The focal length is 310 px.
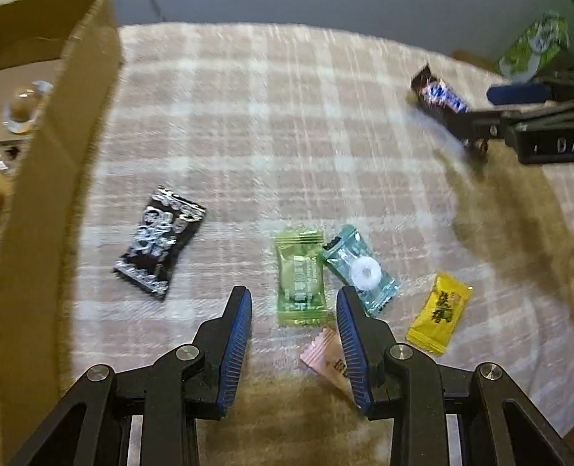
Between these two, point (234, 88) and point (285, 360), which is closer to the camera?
point (285, 360)

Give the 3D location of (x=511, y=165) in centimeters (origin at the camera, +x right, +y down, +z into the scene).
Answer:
(20.2, -5.8, 21.6)

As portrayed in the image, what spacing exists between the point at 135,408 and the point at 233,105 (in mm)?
164

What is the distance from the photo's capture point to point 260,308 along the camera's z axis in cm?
14.5

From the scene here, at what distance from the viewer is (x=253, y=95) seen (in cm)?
17.7

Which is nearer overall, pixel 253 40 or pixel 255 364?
pixel 255 364

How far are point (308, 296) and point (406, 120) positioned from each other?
0.474 feet

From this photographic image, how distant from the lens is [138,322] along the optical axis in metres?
0.13

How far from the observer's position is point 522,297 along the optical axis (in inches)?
7.08

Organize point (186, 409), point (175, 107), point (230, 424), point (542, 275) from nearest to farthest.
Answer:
point (186, 409)
point (230, 424)
point (175, 107)
point (542, 275)

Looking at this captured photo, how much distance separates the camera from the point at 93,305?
0.13 metres

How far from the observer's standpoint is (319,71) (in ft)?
0.64

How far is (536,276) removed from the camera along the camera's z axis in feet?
0.62

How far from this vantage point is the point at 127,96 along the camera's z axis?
0.525ft

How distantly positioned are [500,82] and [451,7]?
19.01 inches

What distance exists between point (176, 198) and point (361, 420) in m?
0.15

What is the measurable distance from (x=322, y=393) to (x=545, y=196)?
27.5 centimetres

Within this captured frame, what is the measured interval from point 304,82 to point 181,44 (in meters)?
0.09

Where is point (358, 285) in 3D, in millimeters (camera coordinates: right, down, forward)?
(37, 27, 153)

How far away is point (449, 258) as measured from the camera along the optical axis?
0.574ft

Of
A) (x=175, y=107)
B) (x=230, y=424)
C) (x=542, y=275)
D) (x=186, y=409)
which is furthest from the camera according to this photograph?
(x=542, y=275)

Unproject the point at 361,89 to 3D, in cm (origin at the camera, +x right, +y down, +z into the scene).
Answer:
(5.3, -10.3, 19.8)
